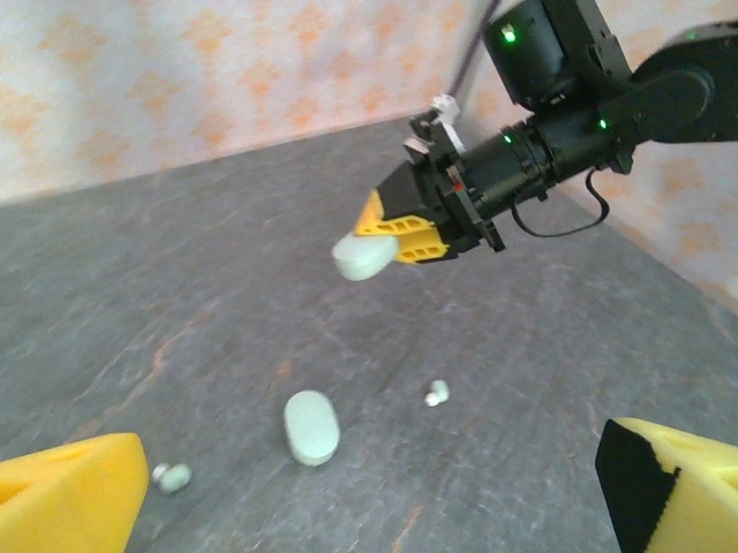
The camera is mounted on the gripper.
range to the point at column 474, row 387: 18 in
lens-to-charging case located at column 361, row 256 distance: 14 in
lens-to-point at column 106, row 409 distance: 15 in
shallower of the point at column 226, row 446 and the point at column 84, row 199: the point at column 226, row 446
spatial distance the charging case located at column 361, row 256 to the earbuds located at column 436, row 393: 6 in
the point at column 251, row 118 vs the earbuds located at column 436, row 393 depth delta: 9 in
